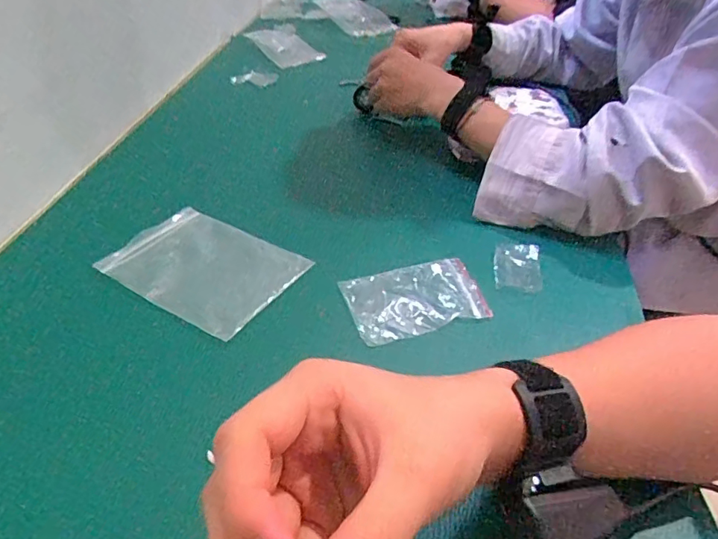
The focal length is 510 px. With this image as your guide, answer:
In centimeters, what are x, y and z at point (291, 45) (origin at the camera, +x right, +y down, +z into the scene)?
(-11.6, -38.9, 90.0)

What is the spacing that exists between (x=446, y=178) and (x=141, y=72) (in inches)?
19.66

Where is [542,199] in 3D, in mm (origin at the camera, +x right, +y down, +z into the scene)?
(179, -68, 498)

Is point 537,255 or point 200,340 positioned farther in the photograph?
point 537,255

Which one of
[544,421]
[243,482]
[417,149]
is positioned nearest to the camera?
[243,482]

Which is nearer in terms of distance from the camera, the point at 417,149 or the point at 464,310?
the point at 464,310

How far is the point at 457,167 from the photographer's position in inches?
24.41

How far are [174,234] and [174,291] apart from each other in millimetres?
85

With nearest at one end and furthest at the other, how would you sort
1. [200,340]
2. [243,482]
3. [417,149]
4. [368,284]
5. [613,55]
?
[243,482] → [200,340] → [368,284] → [417,149] → [613,55]

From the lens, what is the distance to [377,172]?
68.0 cm

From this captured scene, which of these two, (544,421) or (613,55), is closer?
(544,421)

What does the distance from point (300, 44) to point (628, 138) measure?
630 millimetres

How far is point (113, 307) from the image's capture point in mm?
440

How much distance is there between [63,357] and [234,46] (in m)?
0.612

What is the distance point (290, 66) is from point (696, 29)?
0.591m

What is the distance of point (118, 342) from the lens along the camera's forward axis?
1.364 feet

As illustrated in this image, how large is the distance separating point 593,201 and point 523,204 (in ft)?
0.213

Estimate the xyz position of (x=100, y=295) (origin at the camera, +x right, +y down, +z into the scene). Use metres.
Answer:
(-0.222, 0.022, 0.448)

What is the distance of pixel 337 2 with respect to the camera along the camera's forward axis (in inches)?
38.45

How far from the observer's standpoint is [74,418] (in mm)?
369

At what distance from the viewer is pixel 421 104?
0.616 meters

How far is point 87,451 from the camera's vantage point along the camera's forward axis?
1.147 ft

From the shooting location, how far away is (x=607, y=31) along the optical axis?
744 millimetres
